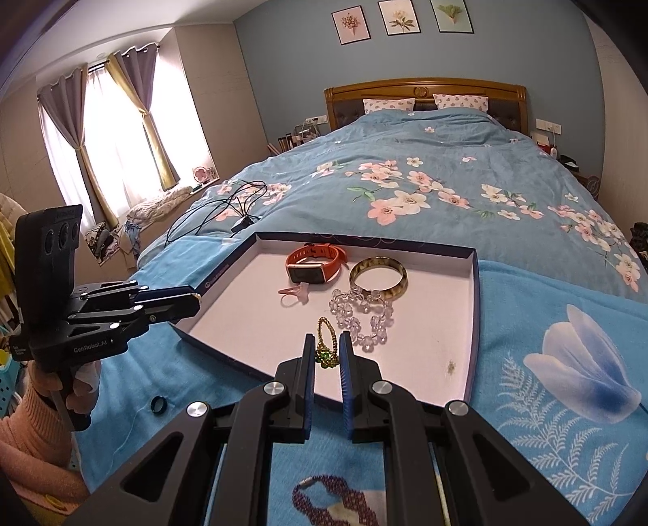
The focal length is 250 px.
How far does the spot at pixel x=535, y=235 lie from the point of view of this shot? 378 mm
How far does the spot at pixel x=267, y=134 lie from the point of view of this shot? 2553 mm
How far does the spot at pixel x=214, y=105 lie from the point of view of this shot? 1884 mm
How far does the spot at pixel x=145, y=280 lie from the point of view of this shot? 396 mm
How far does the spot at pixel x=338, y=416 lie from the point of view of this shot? 165 mm
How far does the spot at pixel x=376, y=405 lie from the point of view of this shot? 74 mm
